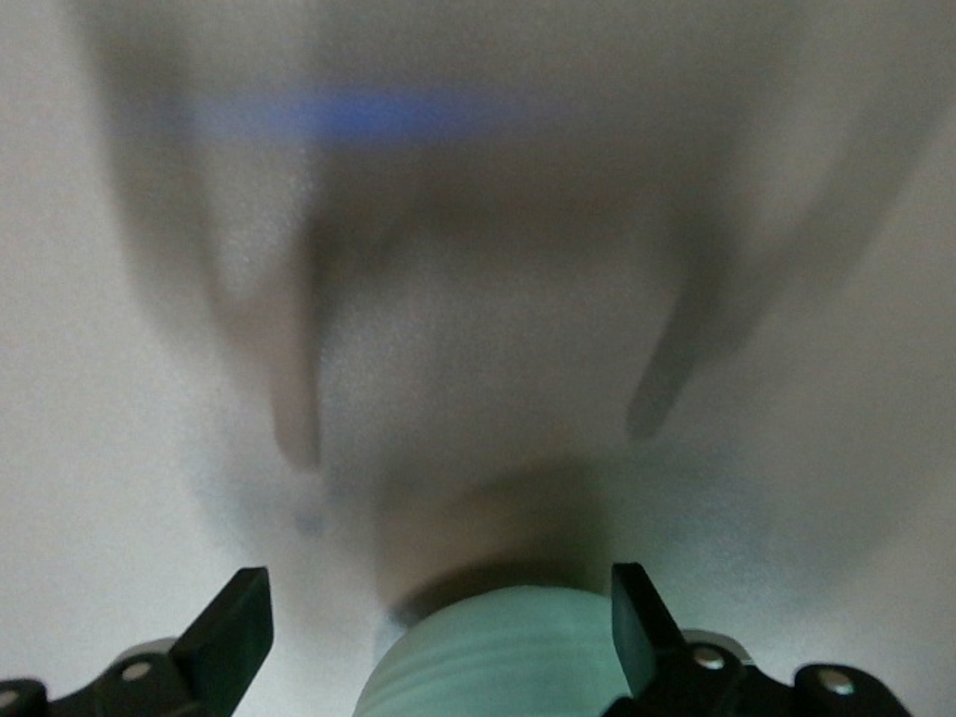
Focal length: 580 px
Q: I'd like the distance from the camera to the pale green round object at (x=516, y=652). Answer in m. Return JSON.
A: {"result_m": 0.171}
